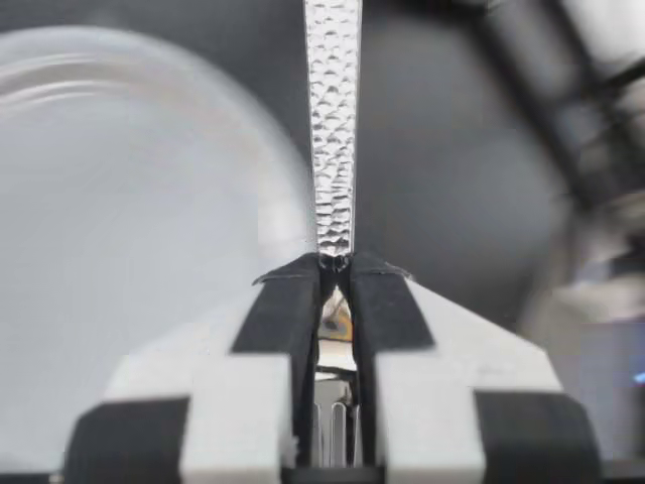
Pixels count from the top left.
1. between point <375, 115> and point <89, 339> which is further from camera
point <375, 115>
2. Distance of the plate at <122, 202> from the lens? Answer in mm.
349 millimetres
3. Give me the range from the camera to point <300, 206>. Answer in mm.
423 millimetres
